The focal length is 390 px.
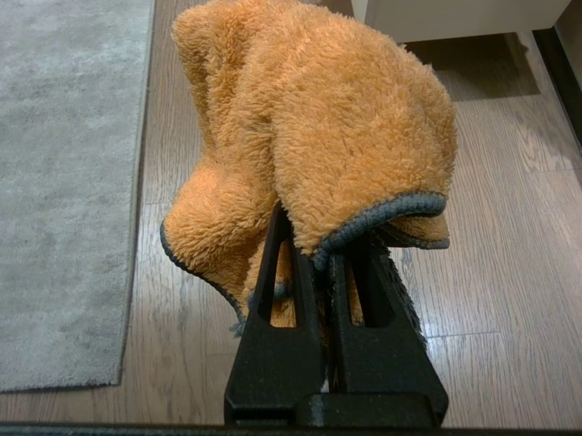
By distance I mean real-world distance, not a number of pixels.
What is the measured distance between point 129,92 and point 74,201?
0.286 meters

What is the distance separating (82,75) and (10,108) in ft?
0.585

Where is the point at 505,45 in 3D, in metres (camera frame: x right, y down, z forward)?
(0.510, -0.415, 0.935)

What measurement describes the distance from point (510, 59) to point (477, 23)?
20.4 cm

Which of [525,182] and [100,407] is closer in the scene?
[100,407]

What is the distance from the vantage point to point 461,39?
939mm

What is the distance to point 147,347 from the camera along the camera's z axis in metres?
0.681

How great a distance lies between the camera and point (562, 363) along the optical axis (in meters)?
0.664

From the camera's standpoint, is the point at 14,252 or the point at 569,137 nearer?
the point at 14,252

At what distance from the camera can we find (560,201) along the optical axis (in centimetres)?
77.8

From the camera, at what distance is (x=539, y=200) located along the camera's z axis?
778mm

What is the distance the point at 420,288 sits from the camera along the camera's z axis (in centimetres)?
71.3

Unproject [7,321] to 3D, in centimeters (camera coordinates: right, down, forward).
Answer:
(-52.5, 19.1, 69.4)

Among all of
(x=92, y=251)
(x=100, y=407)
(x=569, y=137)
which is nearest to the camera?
(x=100, y=407)

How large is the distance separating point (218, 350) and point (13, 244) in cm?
46.7

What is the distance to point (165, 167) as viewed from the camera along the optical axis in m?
0.814

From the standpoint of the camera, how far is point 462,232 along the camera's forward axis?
753 millimetres

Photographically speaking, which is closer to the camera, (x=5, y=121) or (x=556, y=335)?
(x=556, y=335)

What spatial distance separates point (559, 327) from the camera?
68.6cm

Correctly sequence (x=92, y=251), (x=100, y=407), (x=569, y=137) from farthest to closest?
1. (x=569, y=137)
2. (x=92, y=251)
3. (x=100, y=407)

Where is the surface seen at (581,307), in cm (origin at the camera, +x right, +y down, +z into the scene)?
(51.4, 15.9, 69.8)

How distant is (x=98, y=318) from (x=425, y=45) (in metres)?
0.927

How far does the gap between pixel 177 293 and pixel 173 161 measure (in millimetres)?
283
